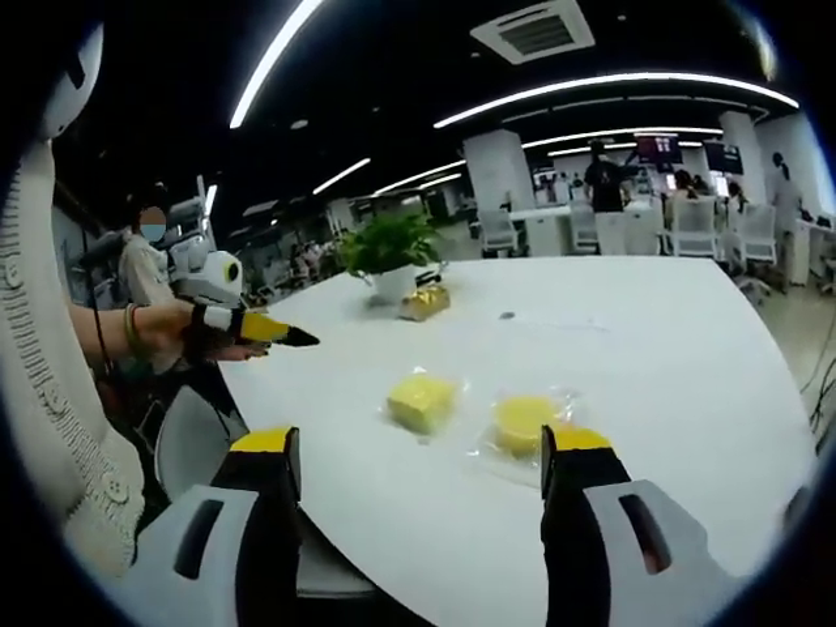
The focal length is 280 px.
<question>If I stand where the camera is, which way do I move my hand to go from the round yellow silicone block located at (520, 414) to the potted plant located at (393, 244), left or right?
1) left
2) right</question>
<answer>1) left</answer>
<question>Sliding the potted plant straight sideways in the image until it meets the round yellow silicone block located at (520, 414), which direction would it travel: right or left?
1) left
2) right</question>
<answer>2) right</answer>
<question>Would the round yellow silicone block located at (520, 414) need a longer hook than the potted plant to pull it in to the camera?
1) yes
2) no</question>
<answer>2) no</answer>
